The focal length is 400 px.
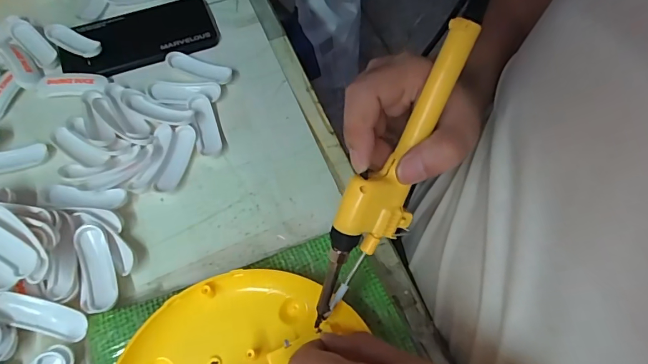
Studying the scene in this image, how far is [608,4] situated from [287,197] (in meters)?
0.264

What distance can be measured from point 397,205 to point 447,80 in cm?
8.0

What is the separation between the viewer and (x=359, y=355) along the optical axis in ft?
0.786

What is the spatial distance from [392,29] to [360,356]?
140.9 centimetres

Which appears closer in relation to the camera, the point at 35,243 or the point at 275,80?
the point at 35,243

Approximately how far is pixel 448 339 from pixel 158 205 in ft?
0.893

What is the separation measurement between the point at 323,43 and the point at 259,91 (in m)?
0.439

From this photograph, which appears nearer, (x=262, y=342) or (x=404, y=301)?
(x=262, y=342)

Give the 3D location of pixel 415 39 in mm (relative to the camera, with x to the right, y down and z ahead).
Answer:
(335, -524, 1471)

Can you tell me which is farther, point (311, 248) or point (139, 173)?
point (139, 173)

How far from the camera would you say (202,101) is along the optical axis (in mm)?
401

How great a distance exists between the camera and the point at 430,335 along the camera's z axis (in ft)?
1.048

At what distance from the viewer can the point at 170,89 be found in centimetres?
40.6

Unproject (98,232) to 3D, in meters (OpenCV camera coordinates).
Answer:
(-0.185, 0.042, 0.330)

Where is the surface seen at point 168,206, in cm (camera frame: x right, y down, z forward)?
(-13.9, 2.2, 36.1)

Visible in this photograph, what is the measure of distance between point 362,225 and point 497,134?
0.351 ft

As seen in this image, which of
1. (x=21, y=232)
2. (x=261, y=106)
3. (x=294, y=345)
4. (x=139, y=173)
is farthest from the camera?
(x=261, y=106)

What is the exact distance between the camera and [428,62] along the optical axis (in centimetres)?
24.4

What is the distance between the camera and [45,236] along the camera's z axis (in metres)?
0.312

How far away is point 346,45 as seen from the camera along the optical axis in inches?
33.55

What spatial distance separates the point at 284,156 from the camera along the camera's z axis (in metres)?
0.389

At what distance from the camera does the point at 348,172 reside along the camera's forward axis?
382 mm

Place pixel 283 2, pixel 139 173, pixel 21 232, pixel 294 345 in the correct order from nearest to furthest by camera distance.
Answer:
pixel 294 345, pixel 21 232, pixel 139 173, pixel 283 2
